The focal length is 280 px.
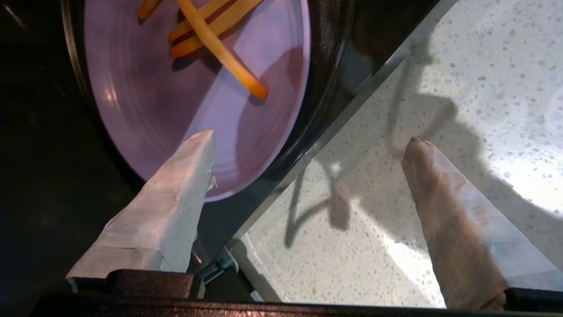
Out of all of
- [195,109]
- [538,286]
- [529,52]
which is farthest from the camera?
[195,109]

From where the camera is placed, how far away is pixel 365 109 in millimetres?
206

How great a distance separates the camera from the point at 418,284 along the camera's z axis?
208 mm

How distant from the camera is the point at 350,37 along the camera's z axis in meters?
0.156

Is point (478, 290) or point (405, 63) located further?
point (405, 63)

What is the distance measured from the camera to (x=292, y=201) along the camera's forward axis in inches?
9.87

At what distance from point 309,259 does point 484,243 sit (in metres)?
0.187

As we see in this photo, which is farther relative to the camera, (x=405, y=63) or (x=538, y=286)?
(x=405, y=63)

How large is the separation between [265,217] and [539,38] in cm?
22.9

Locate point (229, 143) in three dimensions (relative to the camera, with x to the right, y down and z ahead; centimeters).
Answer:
(-3.8, -1.1, 20.5)

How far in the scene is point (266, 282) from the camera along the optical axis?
0.924ft

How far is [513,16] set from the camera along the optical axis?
15.6cm

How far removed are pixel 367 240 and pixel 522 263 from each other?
0.152m

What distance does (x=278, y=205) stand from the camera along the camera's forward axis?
0.852 feet

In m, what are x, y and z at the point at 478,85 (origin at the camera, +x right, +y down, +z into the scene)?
(0.118, -0.044, 0.169)

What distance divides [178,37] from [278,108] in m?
0.100

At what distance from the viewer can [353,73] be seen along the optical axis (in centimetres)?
16.0

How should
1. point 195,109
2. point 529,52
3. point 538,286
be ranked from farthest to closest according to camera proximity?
point 195,109 → point 529,52 → point 538,286

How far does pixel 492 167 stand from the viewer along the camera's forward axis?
173mm

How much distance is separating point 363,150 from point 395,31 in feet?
0.293

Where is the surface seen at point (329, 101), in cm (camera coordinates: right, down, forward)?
(2.8, -3.5, 17.0)
